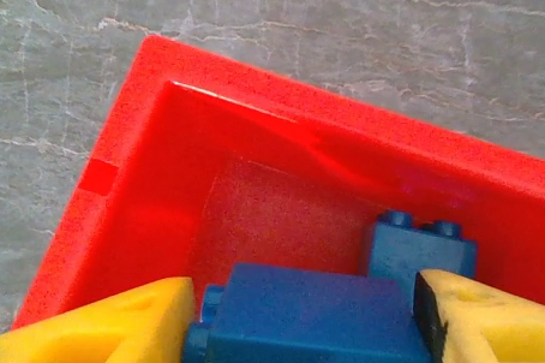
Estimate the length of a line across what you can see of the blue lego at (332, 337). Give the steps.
True size ≈ 4.1 cm
Edges: (186, 337), (420, 337)
Apparent size = 420 − 186 = 234 px
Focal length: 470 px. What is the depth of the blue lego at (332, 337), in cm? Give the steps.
Distance = focal length × true size / apparent size = 470 × 4.1 / 234 = 8.2 cm
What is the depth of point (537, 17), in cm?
19.8
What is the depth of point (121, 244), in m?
0.110
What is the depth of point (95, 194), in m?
0.100
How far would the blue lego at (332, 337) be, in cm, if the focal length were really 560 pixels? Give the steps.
Distance = focal length × true size / apparent size = 560 × 4.1 / 234 = 9.8 cm
